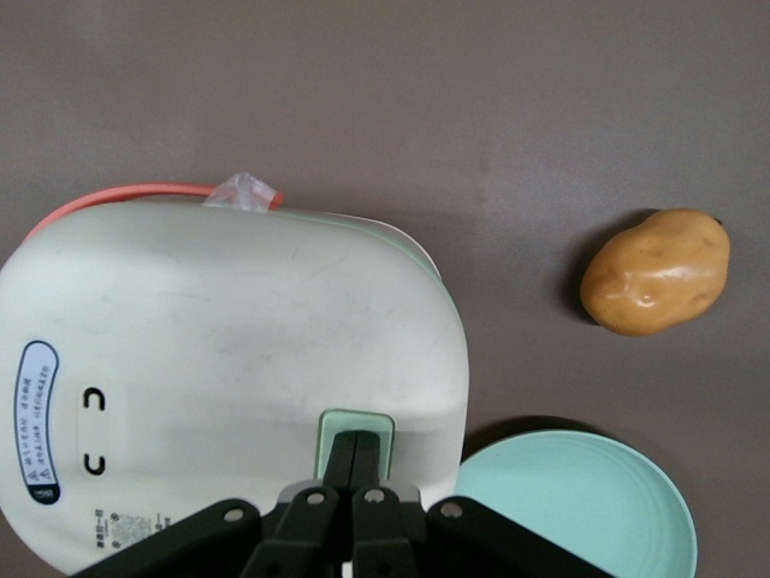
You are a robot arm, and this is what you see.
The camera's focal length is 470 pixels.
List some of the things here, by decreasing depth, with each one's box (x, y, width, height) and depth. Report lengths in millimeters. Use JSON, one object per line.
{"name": "light blue plate", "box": [456, 430, 241, 148], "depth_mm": 344}
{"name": "yellow potato", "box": [580, 208, 150, 128], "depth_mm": 268}

